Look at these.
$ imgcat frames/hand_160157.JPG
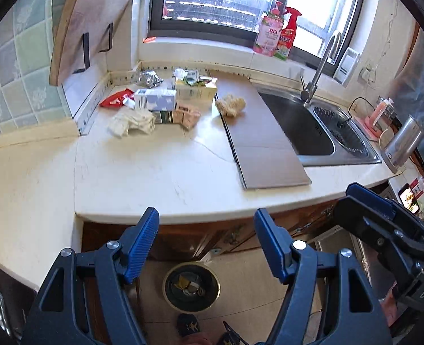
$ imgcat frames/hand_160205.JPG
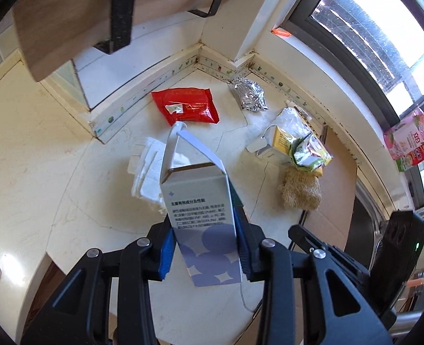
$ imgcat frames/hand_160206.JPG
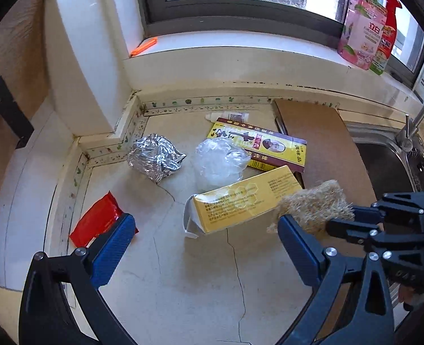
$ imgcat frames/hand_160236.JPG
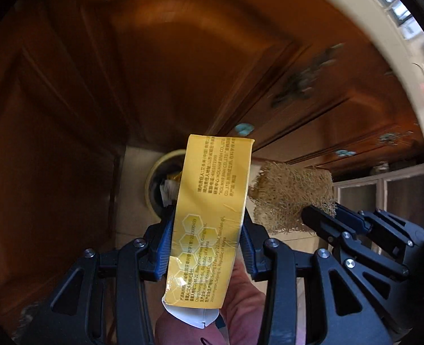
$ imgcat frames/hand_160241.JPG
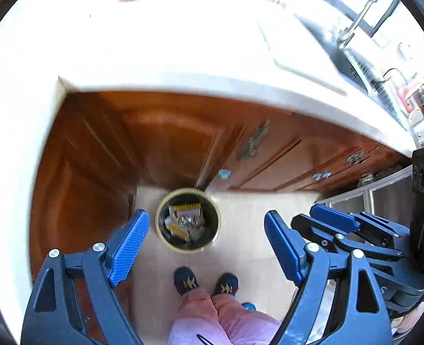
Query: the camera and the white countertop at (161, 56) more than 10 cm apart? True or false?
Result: True
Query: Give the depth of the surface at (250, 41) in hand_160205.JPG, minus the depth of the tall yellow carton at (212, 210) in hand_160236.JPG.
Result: 18.0 cm
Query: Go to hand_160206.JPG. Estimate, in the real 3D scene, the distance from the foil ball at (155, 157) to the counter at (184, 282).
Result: 16.3 cm
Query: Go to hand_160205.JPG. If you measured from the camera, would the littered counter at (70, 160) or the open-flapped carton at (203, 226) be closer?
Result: The open-flapped carton
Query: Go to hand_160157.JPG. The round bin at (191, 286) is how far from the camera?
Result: 79.5 cm
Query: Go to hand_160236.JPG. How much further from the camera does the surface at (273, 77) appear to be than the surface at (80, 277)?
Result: 13.8 cm
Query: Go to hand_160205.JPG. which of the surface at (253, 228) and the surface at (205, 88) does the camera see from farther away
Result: The surface at (205, 88)
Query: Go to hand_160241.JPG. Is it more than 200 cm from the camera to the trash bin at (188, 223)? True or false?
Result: False
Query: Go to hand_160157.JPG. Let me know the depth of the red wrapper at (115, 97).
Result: 38.9 cm
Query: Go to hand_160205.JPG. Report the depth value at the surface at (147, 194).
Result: 16.8 cm
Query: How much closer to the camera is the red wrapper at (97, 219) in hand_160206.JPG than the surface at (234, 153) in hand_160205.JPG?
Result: 6.5 cm
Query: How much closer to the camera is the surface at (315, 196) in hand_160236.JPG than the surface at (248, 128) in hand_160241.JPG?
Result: 12.1 cm
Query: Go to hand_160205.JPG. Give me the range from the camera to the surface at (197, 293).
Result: 17.6 cm
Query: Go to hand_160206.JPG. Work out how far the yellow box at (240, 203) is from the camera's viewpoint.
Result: 17.4 cm
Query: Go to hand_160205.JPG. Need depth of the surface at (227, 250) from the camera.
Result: 9.9 cm
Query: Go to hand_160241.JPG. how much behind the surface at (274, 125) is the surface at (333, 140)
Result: 3.9 cm
